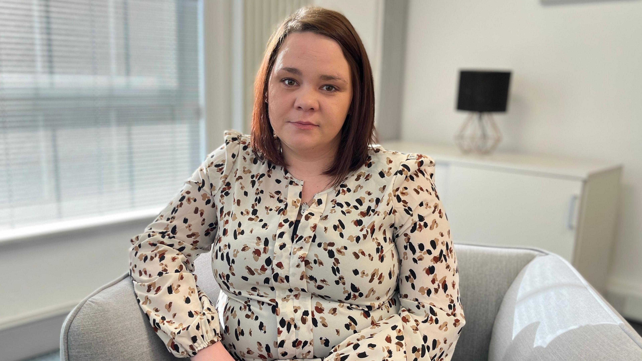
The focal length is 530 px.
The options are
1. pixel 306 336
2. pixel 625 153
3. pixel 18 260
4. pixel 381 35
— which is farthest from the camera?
pixel 381 35

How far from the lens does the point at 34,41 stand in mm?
2188

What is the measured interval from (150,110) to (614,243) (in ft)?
8.16

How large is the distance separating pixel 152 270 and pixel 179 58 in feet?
5.62

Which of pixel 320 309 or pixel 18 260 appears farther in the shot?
pixel 18 260

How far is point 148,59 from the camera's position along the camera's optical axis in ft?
8.44

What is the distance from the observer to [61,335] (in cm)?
112

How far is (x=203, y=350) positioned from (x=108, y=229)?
1.53 m

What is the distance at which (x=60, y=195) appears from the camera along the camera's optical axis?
2.37 m

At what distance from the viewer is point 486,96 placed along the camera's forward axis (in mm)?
2721

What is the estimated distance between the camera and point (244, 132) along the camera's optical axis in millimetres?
2848

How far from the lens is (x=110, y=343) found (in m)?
1.12

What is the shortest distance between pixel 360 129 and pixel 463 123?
2.10m

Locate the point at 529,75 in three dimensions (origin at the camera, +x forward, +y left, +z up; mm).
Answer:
(2910, -1146, 579)

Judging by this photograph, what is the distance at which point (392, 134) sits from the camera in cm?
354

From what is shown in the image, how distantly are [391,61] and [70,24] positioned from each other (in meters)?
1.91

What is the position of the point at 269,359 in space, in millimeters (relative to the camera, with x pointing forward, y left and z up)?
(1207, 118, -408)

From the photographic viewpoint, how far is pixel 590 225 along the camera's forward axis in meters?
2.43

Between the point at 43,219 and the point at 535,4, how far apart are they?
2.68 meters

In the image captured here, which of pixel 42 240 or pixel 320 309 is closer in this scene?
pixel 320 309

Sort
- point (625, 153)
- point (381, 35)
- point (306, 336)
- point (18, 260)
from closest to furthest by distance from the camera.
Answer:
point (306, 336) → point (18, 260) → point (625, 153) → point (381, 35)

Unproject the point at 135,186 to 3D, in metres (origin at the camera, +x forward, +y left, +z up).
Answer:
(2.63, 0.92, -0.03)

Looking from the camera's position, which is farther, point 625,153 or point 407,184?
point 625,153
